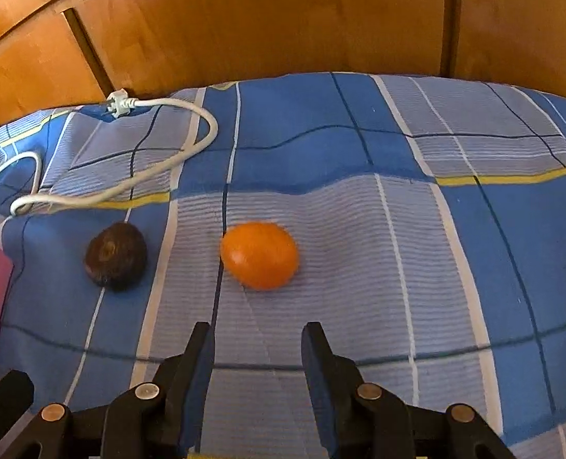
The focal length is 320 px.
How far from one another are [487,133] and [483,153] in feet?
0.097

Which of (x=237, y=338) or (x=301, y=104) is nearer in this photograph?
(x=237, y=338)

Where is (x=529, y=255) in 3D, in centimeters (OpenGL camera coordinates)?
(14.6, -1.3, -14.6)

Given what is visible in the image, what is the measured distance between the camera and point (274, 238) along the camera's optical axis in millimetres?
147

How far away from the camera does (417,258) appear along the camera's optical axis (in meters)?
0.153

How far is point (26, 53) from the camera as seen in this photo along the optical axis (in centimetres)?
24.1

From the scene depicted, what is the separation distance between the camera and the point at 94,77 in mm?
288

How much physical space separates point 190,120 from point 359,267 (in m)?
0.189

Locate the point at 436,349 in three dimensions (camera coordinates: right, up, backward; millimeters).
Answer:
(71, -53, -126)

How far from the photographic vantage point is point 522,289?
0.135 meters

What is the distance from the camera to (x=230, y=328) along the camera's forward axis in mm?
147

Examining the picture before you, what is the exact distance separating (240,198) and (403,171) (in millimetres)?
103

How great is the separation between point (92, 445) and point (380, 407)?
0.073 metres

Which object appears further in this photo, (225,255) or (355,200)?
(355,200)

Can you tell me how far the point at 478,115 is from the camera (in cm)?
22.7

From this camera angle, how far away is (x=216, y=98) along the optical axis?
27.3cm

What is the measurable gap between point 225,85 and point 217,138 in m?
0.090

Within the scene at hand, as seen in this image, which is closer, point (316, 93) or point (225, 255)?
point (225, 255)

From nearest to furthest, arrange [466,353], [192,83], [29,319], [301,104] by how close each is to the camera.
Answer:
[466,353] → [29,319] → [301,104] → [192,83]

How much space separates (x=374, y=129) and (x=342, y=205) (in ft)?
0.250

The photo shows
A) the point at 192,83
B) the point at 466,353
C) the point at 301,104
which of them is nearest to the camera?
the point at 466,353

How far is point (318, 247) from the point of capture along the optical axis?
0.167 metres

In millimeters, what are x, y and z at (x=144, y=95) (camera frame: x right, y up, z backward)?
(-153, 155, -314)
